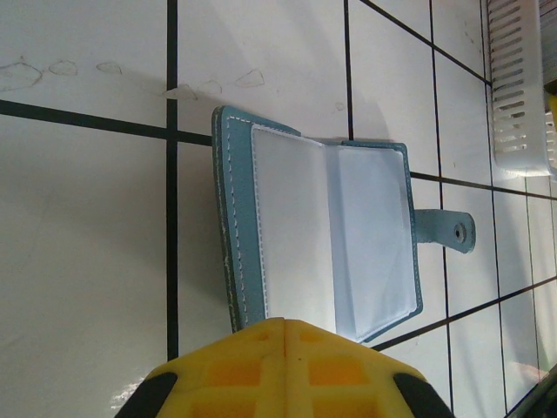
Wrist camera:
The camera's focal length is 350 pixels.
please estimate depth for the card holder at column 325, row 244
about 0.136 metres

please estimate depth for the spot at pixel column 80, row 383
about 0.099 metres

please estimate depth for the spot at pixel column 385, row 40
about 0.212 metres

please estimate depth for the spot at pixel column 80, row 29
about 0.104 metres

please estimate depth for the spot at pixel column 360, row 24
about 0.196 metres

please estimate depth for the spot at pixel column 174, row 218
about 0.120 metres

